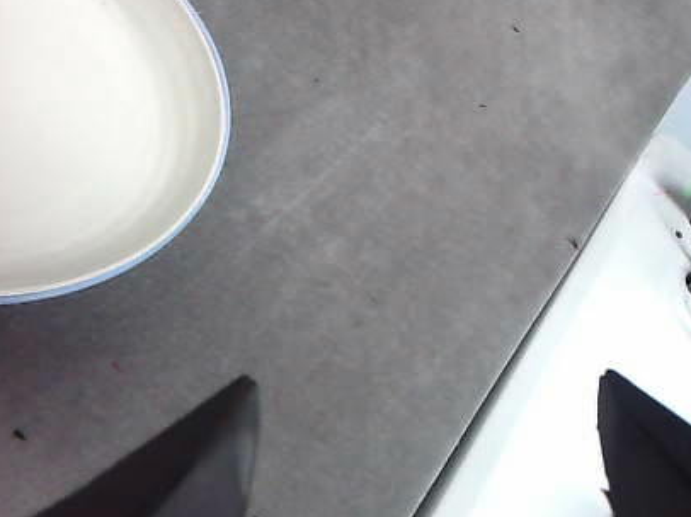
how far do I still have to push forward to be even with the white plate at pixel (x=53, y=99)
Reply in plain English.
Along the gripper's pointing direction, the white plate at pixel (x=53, y=99) lies ahead of the fingertips by 9.1in.
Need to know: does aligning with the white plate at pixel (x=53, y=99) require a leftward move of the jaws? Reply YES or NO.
YES.
